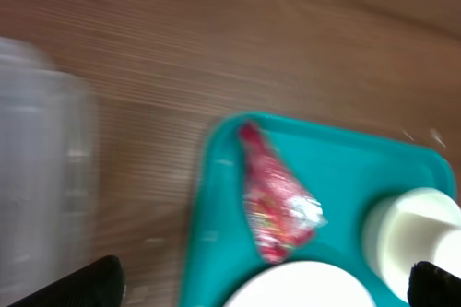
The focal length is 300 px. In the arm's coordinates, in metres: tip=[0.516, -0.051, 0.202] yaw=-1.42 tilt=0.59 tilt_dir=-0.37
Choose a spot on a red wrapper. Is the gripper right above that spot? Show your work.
Red wrapper: at (283, 210)
Where the gripper would land: (199, 211)
Offset right in the picture ≈ 0.075 m
Offset up in the picture ≈ 0.002 m
Picture right, in the arm's axes = (cos(yaw), sin(yaw)) = (cos(-1.42), sin(-1.42)) = (0.150, -0.989)
Picture up, in the arm's axes = (-sin(yaw), cos(yaw)) = (0.989, 0.150)
Move = offset right × picture right + offset up × picture up = 0.075 × (0.150, -0.989) + 0.002 × (0.989, 0.150) = (0.013, -0.074) m
Target = tip + move = (0.516, -0.051) + (0.013, -0.074) = (0.529, -0.125) m
Length of the move = √(0.013² + (-0.074)²) = 0.075 m
Lined up (within 0.02 m)? 0.075 ≥ 0.02, so no
